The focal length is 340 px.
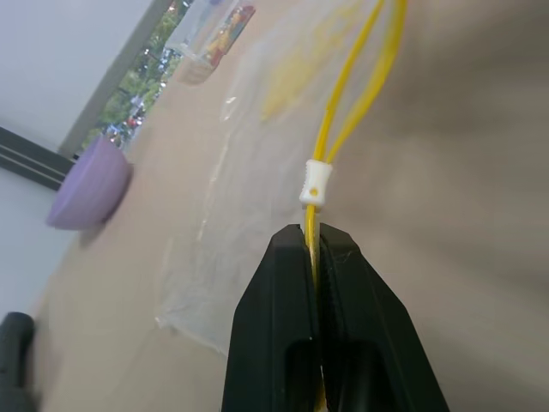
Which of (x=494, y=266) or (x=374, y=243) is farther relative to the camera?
(x=374, y=243)

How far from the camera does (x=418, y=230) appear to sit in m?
0.104

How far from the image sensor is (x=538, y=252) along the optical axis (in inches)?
3.12

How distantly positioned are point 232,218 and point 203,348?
0.066 m

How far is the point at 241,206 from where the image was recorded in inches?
7.08

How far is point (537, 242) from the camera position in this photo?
0.080 meters

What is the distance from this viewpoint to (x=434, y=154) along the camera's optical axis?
0.114 metres

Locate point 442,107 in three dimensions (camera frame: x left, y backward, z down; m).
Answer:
(-0.060, -0.120, -0.035)

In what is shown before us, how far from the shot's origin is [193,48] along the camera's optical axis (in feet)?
1.292

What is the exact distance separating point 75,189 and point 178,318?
249 millimetres

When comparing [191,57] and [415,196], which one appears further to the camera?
[191,57]

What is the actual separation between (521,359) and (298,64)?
0.190 m

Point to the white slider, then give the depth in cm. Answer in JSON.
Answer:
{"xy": [315, 183], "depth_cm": 10.3}

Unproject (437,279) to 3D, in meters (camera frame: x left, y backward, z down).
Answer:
(-0.045, -0.092, 0.020)

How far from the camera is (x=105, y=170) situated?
0.367 meters

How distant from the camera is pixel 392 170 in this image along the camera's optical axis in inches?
4.83

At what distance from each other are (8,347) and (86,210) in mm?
155

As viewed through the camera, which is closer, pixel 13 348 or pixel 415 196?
pixel 415 196
